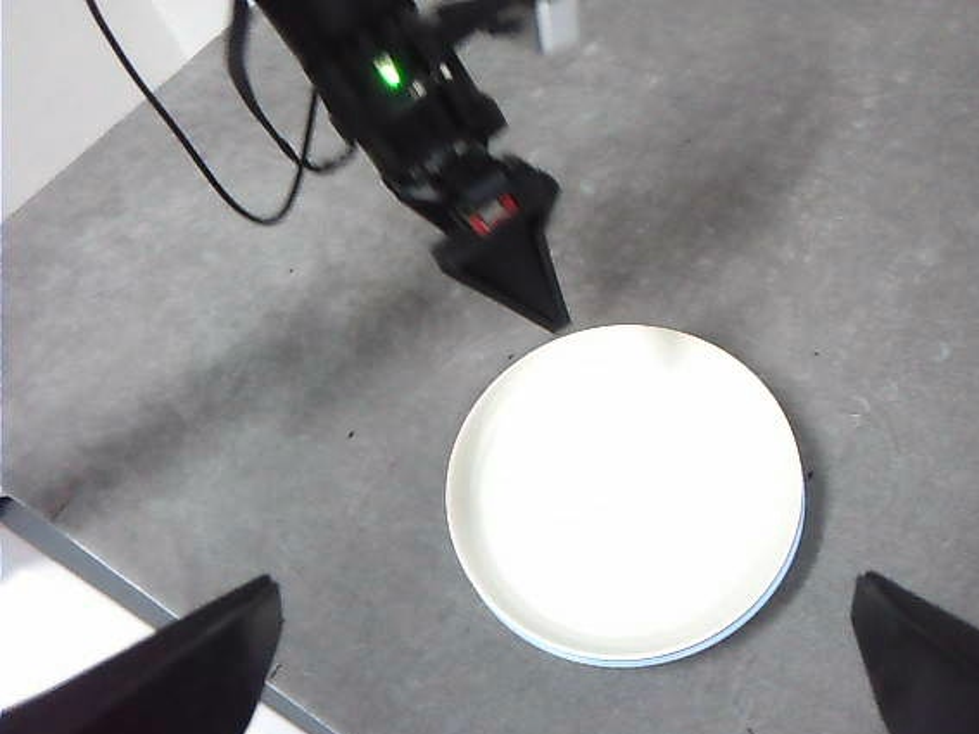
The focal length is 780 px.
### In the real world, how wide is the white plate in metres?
Around 0.207 m across.

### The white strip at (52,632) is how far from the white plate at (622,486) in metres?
It comes to 0.369 m.

